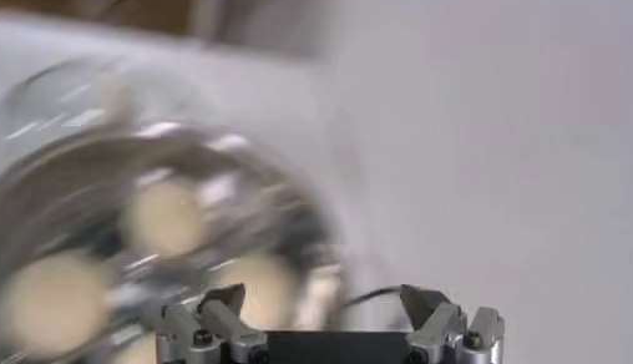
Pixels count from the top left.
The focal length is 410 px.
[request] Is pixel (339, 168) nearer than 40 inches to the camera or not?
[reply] Yes.
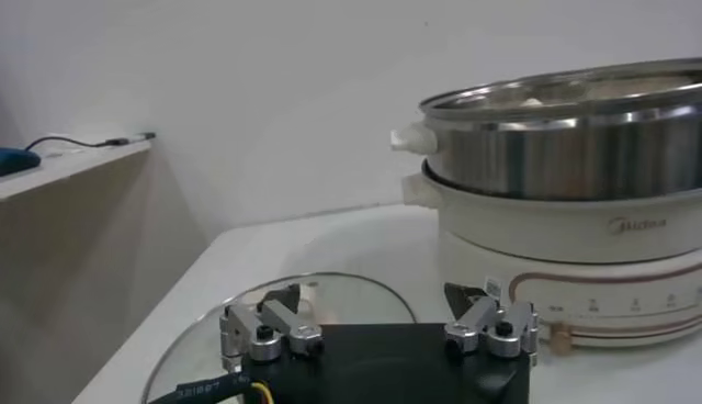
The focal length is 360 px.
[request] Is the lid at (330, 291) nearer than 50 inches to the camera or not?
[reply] Yes.
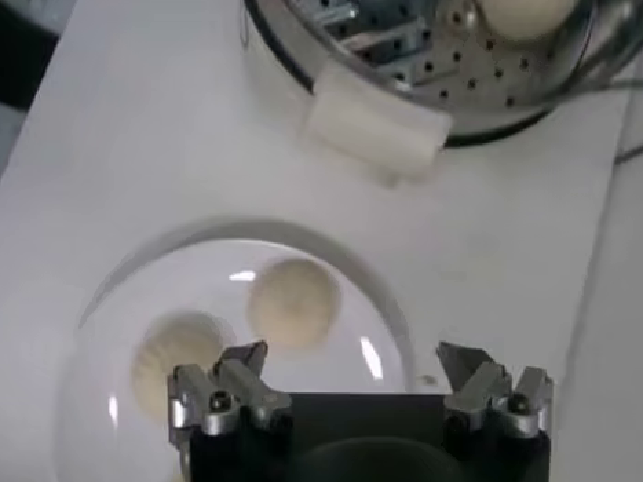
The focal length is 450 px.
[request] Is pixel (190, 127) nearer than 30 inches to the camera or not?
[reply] Yes.
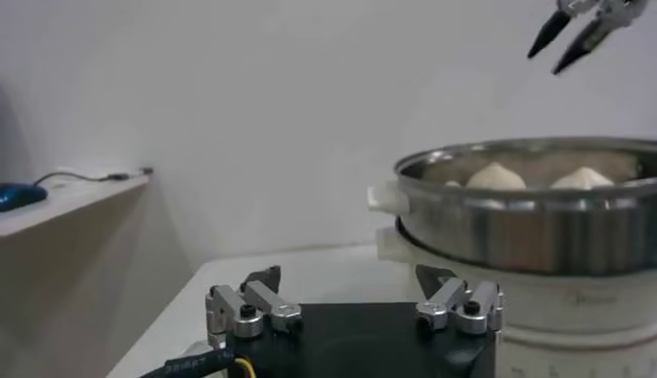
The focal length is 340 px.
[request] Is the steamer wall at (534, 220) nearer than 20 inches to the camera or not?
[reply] Yes.
